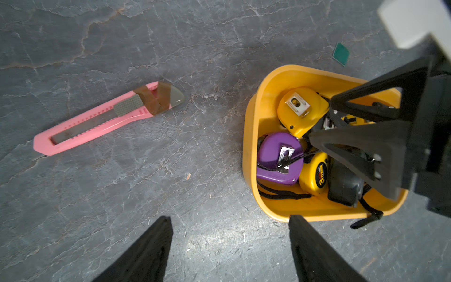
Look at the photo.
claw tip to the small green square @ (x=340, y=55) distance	33cm
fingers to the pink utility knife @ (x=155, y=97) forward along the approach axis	13cm
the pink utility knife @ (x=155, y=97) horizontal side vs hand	left
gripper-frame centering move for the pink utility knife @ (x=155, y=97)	8cm to the left, 4cm up
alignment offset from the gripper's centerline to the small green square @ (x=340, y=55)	20cm to the right, 8cm up
